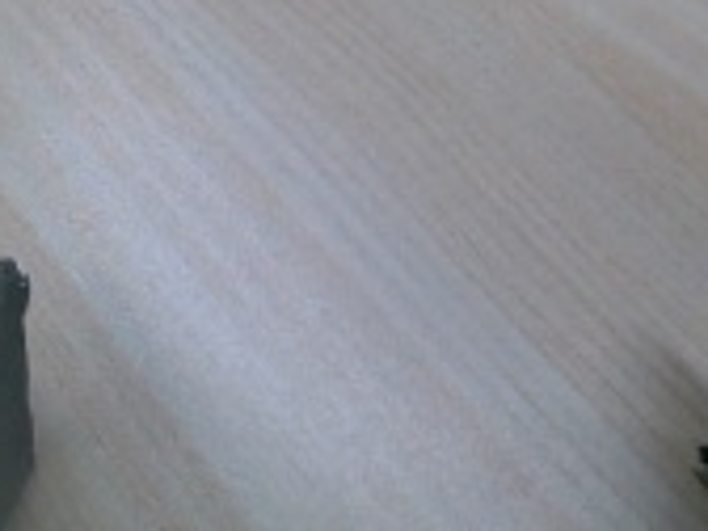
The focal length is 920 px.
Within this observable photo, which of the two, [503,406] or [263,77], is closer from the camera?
[503,406]

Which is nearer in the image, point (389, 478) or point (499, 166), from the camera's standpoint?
point (389, 478)

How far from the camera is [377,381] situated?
10.8 centimetres

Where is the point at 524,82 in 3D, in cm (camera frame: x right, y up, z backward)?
(2.4, 2.6, -13.1)

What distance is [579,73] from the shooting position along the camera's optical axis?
132 millimetres

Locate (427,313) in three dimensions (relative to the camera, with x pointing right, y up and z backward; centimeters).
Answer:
(0.9, -0.6, -11.3)

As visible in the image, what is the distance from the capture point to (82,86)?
4.98 inches

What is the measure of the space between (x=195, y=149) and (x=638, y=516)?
0.07 m

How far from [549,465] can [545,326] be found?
17 mm

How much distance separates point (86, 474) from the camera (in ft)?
0.33

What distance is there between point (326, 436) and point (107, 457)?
0.98 inches

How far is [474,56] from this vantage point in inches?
5.22

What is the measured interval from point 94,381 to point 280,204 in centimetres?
3.3

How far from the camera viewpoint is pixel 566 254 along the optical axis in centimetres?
11.8

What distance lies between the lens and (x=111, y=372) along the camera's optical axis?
0.11 meters

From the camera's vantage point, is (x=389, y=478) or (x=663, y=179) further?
(x=663, y=179)

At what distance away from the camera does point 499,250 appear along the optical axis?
117mm

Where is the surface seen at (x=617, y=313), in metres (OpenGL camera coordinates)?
(0.032, -0.006, -0.114)

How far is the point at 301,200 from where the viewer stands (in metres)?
0.12

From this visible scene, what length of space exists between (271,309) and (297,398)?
1.2 cm

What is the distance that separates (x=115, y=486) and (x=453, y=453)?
0.04 meters
